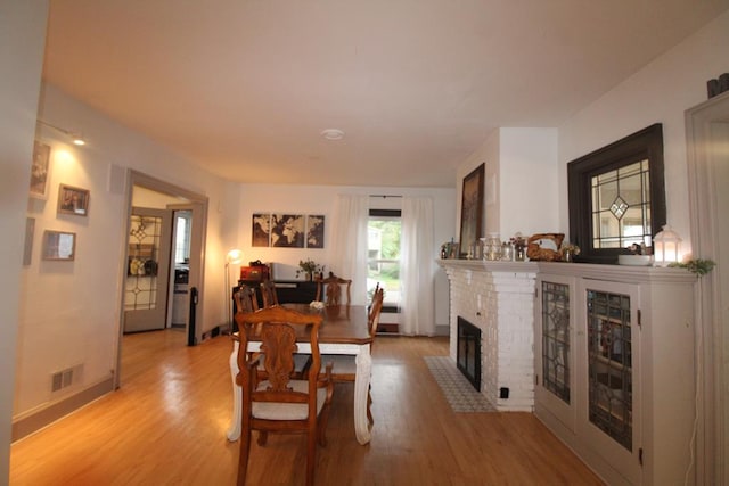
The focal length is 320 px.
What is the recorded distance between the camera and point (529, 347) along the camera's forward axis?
110 inches

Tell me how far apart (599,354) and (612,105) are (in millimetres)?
1793

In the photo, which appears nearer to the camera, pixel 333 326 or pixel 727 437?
pixel 727 437

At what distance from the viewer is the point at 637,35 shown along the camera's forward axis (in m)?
1.76

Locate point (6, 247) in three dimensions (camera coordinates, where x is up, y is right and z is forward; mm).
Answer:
(-15, -1167, 1030)

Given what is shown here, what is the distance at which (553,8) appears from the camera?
5.16ft

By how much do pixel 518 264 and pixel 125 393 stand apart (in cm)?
377

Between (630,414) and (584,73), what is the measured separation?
84.2 inches

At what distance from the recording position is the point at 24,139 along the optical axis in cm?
107

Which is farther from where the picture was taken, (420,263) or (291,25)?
(420,263)

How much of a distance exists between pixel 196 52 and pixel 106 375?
9.74 ft

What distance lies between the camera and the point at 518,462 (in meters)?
2.06

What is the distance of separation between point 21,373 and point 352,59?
317 cm

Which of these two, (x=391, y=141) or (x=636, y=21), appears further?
(x=391, y=141)

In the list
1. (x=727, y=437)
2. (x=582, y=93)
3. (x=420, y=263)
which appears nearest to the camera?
(x=727, y=437)

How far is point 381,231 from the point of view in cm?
572

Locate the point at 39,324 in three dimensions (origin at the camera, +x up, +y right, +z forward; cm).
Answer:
(-61, -244, 237)

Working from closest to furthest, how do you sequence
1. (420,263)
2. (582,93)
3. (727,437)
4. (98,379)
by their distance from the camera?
(727,437) < (582,93) < (98,379) < (420,263)

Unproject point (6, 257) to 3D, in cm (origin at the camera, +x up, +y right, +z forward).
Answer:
(-5, -117, 103)

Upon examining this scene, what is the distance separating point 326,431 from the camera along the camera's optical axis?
2.36 meters

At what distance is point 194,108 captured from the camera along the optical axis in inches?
108

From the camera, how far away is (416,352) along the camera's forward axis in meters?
4.49

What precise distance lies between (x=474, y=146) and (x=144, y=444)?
3.93m
